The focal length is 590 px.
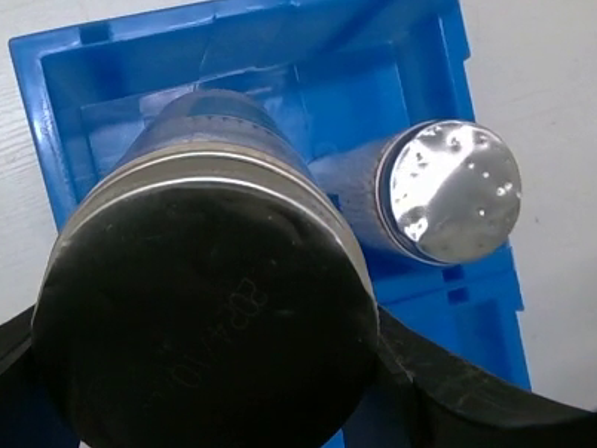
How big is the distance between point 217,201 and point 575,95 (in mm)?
402

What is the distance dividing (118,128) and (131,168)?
10.36 inches

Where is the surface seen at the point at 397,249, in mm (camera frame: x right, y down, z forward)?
(40, 11, 244)

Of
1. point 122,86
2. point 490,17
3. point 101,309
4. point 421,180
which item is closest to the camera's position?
point 101,309

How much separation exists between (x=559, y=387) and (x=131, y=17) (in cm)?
37.5

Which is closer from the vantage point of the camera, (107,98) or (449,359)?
(449,359)

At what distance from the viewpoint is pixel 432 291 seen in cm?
28.2

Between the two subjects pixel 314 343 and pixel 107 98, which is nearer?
pixel 314 343

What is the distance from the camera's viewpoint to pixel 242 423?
0.331 ft

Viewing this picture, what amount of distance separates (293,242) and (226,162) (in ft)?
0.060

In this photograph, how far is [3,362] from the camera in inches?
3.37

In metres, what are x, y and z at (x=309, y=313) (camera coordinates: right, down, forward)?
(0.002, 0.015, 0.096)

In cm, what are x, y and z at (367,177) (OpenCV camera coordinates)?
(2.8, -1.9, 24.6)

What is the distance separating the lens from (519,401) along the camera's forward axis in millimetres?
75

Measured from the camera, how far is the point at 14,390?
0.088 metres

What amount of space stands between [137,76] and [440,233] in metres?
0.182

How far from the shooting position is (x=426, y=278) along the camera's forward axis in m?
0.282

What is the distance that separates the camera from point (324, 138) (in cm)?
38.1

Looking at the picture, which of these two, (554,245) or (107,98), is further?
(554,245)

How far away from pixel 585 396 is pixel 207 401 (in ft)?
1.347

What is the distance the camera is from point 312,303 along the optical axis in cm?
9.6

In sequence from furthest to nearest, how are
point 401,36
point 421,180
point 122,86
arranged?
point 401,36, point 122,86, point 421,180

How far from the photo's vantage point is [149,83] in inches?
13.05
